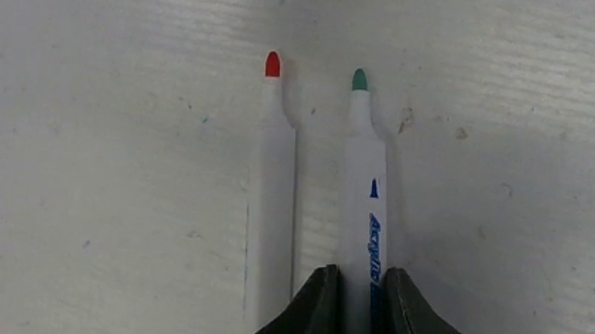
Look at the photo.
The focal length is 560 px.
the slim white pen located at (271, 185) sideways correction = Left: 2.5 cm
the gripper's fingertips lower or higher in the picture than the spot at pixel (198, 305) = Higher
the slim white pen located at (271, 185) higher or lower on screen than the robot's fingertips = Higher
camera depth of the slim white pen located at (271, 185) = 15.7 cm
